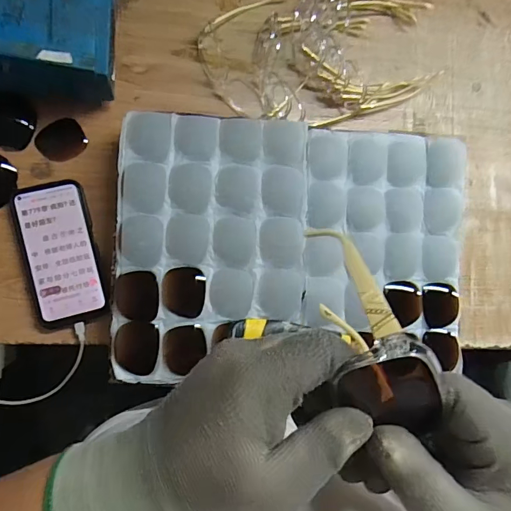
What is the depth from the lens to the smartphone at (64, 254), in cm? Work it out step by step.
Edge pixels: (43, 184), (74, 324)
True size across the view ≈ 16.6 cm
Size in the image = √((74 - 43)² + (324 - 184)²) = 143 px
Focal length ≈ 420 px
Distance = focal length × true size / size in the image = 420 × 16.6 / 143 = 48.8 cm
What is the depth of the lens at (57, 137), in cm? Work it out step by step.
Edge pixels: (39, 152), (82, 128)
True size across the view ≈ 5.9 cm
Size in the image = √((82 - 39)² + (152 - 128)²) = 49 px
Distance = focal length × true size / size in the image = 420 × 5.9 / 49 = 50.6 cm
